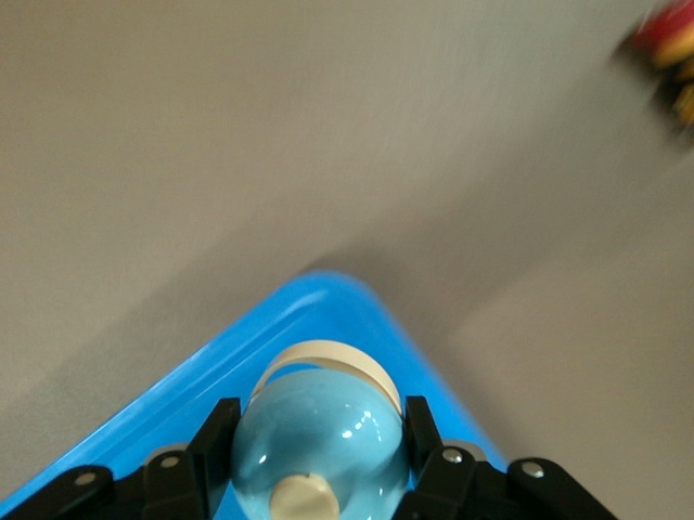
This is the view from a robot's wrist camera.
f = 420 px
Need the farther of the blue bell seen at (x=322, y=427) and pixel (x=53, y=68) from the camera. Reply in plain English. Answer: Looks like pixel (x=53, y=68).
How far away from the viewer does pixel (x=665, y=380) sit in mm? No need to be exact. Reply in plain English. Answer: Approximately 272 mm.
Where along the depth axis is pixel (x=455, y=235), counting from the camera in mm? No need to be exact. Reply in plain English. Answer: The depth is 256 mm.
quick q: pixel (x=214, y=168) under 160 mm from the cam? Reply YES or NO. Answer: NO
